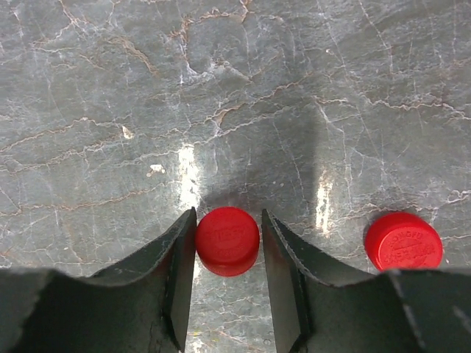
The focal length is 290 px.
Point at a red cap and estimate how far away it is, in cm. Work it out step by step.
Location: (228, 235)
Edge pixels: (227, 207), (227, 276)
Span in the image = 276 - 207 = 69 px
True span ≈ 3.3 cm
Distance from the camera = focal length · true span / span in the image = 290 · 3.3 / 69 = 13.9 cm
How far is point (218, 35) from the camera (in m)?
0.141
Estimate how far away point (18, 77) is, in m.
0.163
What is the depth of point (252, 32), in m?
0.139
